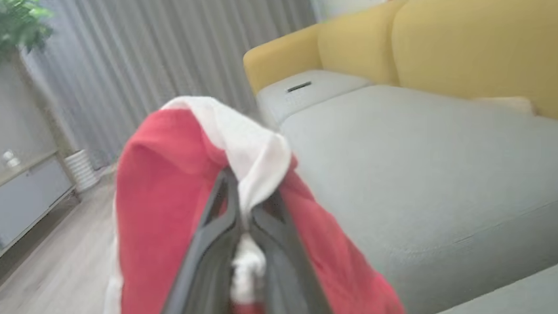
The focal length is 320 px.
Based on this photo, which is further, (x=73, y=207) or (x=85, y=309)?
(x=73, y=207)

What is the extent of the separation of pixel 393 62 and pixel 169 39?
2644 mm

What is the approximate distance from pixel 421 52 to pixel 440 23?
18.5 centimetres

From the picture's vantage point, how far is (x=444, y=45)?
118.0 centimetres

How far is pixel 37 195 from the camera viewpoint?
2.134m

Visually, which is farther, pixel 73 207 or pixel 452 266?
pixel 73 207

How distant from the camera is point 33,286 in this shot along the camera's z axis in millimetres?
1552

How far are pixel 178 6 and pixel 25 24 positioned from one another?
1477mm

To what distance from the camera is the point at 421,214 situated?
62.2 centimetres

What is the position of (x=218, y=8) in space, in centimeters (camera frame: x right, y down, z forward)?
(-66.4, -162.2, 339.1)

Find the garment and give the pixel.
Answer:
[158, 206]

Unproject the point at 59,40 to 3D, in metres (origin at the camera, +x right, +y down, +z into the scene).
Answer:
(-2.409, -1.280, 3.201)

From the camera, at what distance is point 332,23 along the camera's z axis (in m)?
2.323

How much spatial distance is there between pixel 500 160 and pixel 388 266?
0.330 metres

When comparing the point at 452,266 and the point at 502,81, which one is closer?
the point at 452,266

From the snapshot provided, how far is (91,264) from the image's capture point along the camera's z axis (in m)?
1.587

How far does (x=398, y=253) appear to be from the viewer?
22.96 inches

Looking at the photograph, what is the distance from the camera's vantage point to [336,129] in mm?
1123
